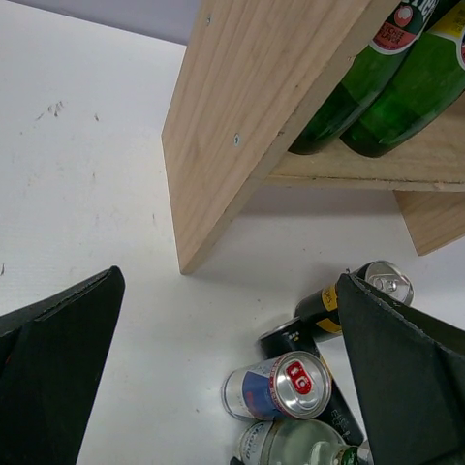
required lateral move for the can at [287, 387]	right
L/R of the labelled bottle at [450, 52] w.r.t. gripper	right
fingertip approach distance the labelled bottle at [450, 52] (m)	0.155
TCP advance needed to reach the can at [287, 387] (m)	0.017
